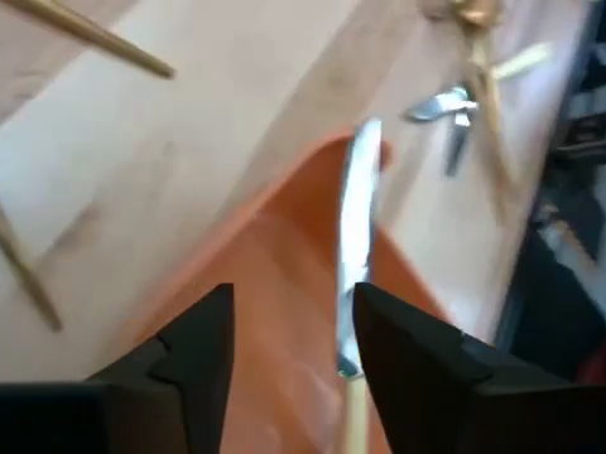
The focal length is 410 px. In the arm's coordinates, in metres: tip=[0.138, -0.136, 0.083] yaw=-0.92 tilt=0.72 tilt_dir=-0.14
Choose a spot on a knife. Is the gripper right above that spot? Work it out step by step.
Knife: pixel (356, 252)
Going straight down, the gripper lands at: (175, 295)
Offset right in the picture ≈ 0.015 m
Offset up in the picture ≈ 0.013 m
Picture right, in the arm's axes = (cos(yaw), sin(yaw)) = (cos(-0.92), sin(-0.92)) = (0.606, -0.796)
Picture up, in the arm's axes = (-sin(yaw), cos(yaw)) = (0.796, 0.606)
Move = offset right × picture right + offset up × picture up = 0.015 × (0.606, -0.796) + 0.013 × (0.796, 0.606) = (0.019, -0.004) m
Goal = tip + move = (0.138, -0.136) + (0.019, -0.004) = (0.157, -0.140) m
Distance to move = √(0.019² + (-0.004)²) = 0.019 m
Lined up (within 0.02 m)? 0.019 < 0.02, so yes
